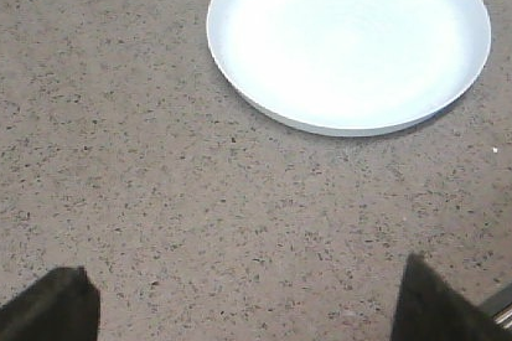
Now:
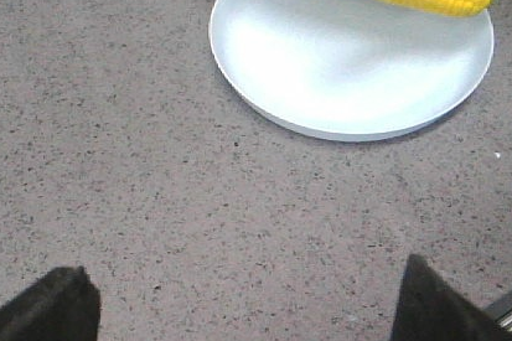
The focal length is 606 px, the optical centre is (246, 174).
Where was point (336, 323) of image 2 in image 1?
[334, 318]
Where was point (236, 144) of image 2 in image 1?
[233, 140]
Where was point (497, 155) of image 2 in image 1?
[495, 150]
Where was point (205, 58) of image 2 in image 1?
[201, 54]
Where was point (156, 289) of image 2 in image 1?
[154, 285]
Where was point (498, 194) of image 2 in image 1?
[496, 188]
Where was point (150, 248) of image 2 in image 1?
[148, 244]
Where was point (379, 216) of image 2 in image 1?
[377, 211]
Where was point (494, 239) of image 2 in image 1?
[491, 234]
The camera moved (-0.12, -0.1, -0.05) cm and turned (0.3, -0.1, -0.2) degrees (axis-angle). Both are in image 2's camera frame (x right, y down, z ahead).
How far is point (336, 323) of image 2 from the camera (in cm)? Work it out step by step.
In image 1: (334, 318)
Lens distortion: small
Corrected for the turn = (334, 318) rotated by (-0.3, 0.1, 0.2) degrees = (335, 322)
Parallax in x = 335 - 336 = -1 px, too small to triangulate
Depth by eye: about 30.7 cm
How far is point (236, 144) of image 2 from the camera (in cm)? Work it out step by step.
In image 1: (233, 140)
Lens distortion: small
Corrected for the turn = (233, 140) rotated by (-0.3, 0.1, 0.2) degrees = (234, 143)
Parallax in x = 234 - 236 = -2 px, too small to triangulate
Depth by eye: about 37.1 cm
